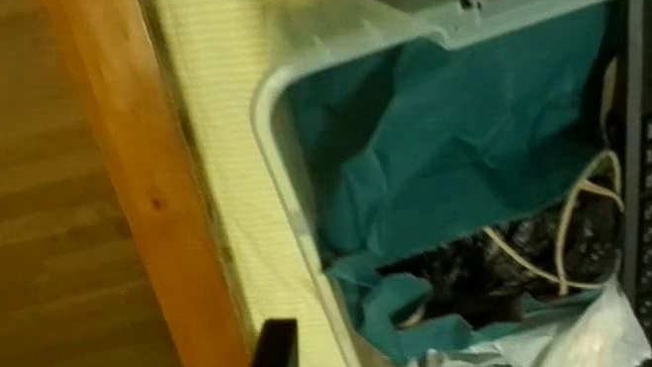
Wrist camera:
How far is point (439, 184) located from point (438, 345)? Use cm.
11.6 cm.
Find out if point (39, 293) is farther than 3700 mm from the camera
No.
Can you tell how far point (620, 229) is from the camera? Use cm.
50.8 cm.
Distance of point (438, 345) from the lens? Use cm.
50.3 cm.
